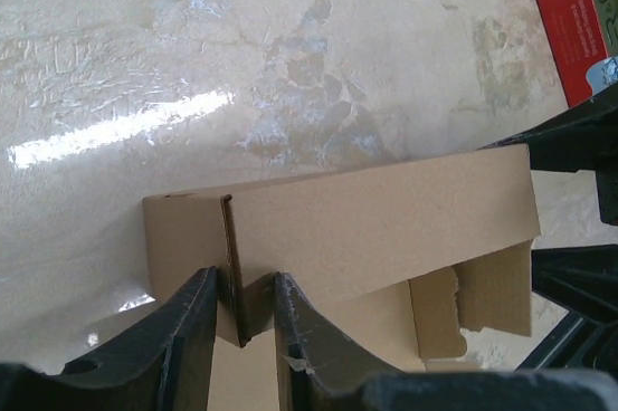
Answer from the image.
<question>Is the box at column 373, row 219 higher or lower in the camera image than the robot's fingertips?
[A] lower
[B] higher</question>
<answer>B</answer>
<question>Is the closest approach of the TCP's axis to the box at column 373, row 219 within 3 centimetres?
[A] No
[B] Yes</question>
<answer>A</answer>
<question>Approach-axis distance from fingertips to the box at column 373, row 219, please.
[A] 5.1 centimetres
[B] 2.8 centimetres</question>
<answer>B</answer>
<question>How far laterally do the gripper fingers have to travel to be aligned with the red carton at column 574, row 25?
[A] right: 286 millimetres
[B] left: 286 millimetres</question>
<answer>A</answer>
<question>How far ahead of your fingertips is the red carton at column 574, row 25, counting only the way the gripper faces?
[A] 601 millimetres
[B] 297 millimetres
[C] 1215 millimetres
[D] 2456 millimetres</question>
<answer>B</answer>
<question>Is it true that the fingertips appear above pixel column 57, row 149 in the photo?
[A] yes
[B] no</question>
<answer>B</answer>
